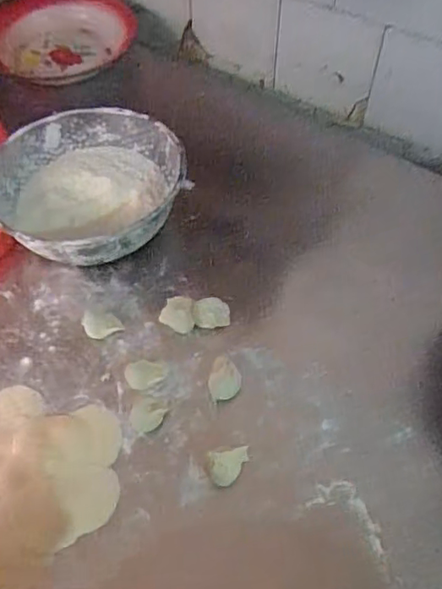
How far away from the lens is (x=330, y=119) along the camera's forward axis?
0.931m

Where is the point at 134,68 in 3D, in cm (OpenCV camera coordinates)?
(-13.0, -33.7, 88.6)

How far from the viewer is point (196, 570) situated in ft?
1.591

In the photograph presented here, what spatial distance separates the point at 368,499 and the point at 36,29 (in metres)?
0.850

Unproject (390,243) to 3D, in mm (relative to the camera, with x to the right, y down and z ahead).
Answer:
(209, -62, 721)

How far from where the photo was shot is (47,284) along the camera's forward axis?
64.7 cm

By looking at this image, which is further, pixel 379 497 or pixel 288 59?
pixel 288 59

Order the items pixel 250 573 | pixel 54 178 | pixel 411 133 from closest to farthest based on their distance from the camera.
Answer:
pixel 250 573
pixel 54 178
pixel 411 133

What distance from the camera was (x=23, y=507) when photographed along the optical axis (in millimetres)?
496

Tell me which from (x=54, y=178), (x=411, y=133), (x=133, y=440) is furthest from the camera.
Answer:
(x=411, y=133)

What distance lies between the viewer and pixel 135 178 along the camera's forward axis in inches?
28.16

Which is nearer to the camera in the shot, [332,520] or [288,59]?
[332,520]

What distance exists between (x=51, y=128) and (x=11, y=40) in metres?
0.327

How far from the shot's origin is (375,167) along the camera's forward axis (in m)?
0.872

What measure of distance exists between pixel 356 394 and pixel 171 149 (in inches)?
14.07

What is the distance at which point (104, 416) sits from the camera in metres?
0.557

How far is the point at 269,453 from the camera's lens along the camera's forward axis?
53.7 centimetres

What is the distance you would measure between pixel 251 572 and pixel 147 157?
19.34 inches

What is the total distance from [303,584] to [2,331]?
0.394m

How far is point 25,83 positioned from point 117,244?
43.8 centimetres

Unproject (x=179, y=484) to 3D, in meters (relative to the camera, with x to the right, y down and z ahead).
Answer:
(-0.038, 0.176, 0.525)

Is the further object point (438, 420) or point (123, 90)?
point (123, 90)

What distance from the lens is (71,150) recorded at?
0.740 m
